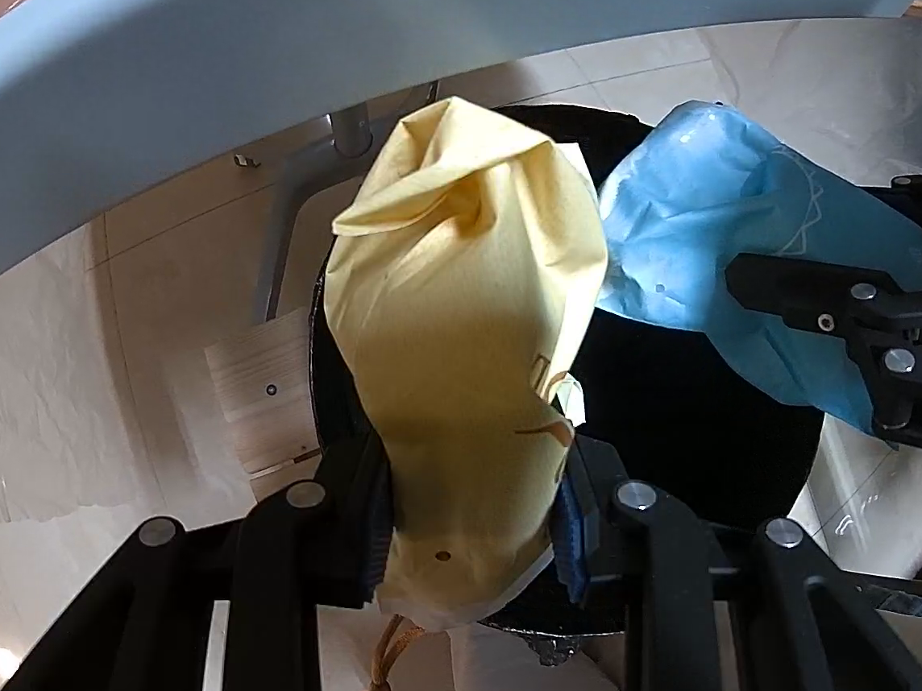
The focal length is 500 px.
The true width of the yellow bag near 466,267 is 3.7cm.
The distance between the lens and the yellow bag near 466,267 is 7.4cm.
